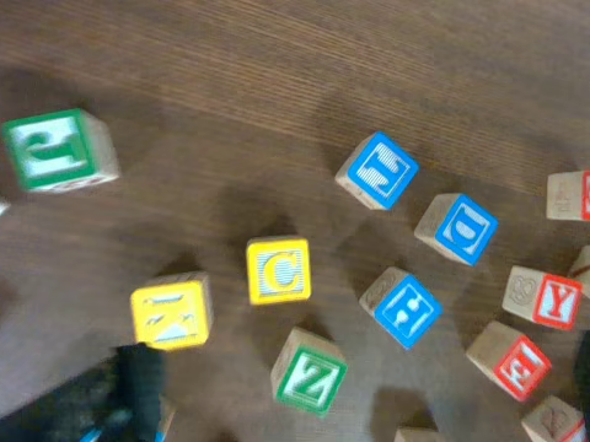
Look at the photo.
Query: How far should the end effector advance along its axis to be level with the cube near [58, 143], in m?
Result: 0.100 m along the approach axis.
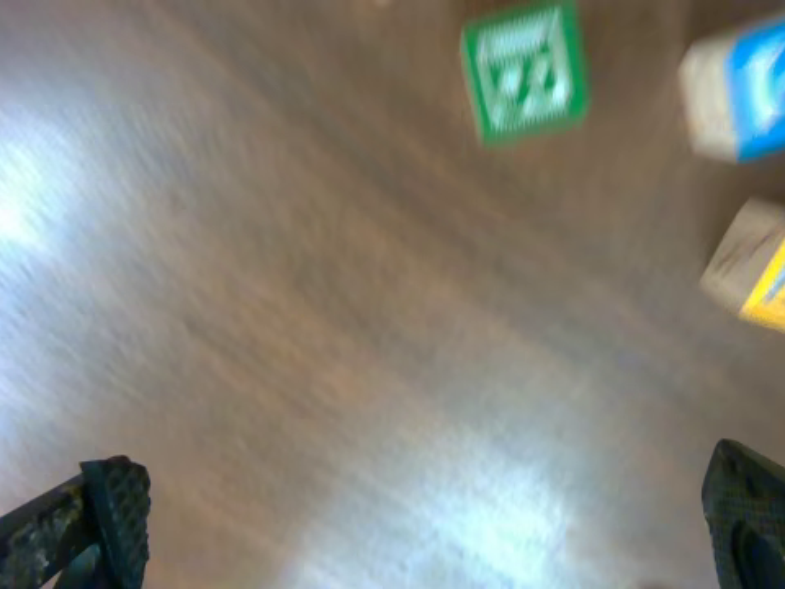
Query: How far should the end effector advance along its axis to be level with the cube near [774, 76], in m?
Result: 0.080 m along the approach axis.
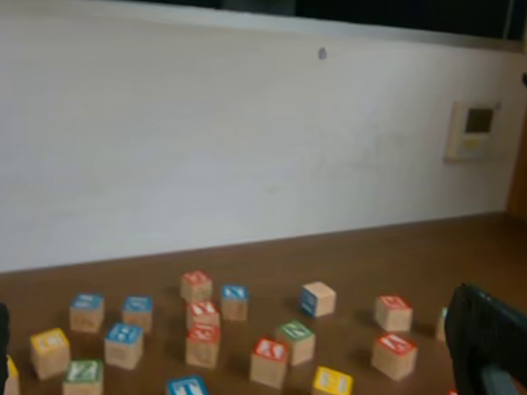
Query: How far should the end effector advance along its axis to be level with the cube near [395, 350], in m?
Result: 0.232 m along the approach axis.
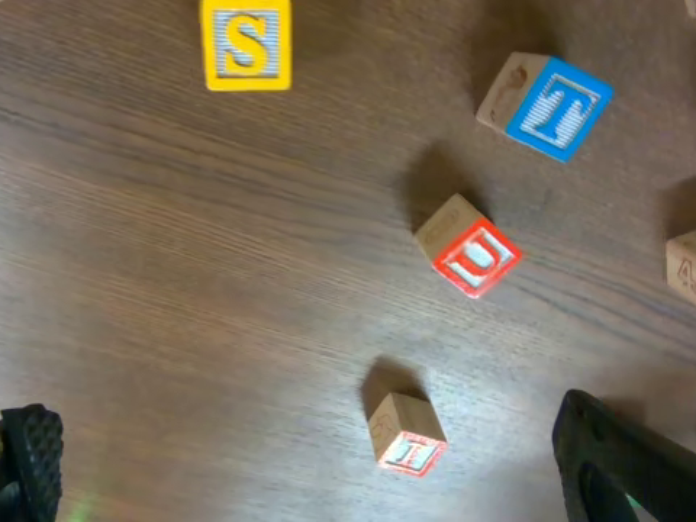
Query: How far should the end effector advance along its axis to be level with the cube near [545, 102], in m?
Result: 0.112 m along the approach axis.
